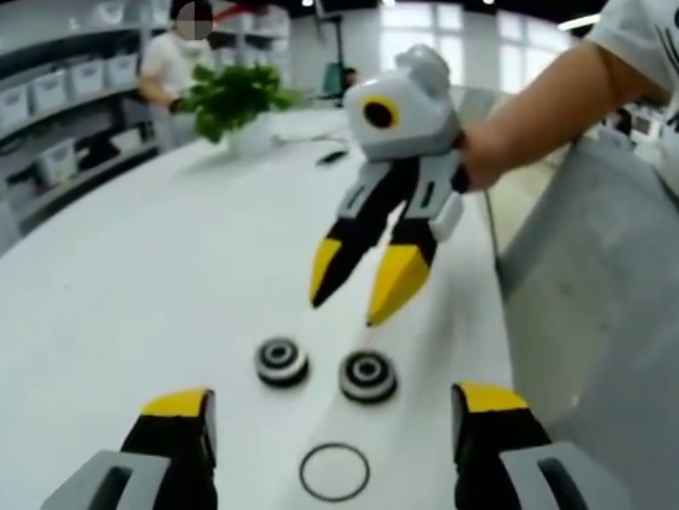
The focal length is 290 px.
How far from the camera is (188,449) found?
6.3 cm

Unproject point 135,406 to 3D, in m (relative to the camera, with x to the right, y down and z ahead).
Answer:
(-0.171, 0.128, 0.181)

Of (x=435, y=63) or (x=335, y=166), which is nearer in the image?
(x=435, y=63)

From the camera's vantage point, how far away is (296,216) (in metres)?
0.454

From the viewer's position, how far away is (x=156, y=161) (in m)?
0.993

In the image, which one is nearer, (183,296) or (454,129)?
(454,129)

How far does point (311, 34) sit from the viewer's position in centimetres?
370.5

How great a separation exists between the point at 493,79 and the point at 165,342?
509.8 cm

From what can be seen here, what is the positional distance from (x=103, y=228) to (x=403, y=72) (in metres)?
0.643

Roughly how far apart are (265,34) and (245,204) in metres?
3.919

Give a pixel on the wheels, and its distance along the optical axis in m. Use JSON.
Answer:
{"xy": [281, 362], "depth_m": 0.206}

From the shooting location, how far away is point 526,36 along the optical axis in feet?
9.847

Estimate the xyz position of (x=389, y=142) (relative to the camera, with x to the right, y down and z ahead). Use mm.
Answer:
(37, -82, 204)

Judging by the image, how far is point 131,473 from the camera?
0.149 ft

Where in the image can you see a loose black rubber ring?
(336, 471)

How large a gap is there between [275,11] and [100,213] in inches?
173.02

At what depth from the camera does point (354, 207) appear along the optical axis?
0.716 ft

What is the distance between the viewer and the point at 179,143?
130.6 cm

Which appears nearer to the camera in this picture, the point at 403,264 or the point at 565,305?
the point at 403,264
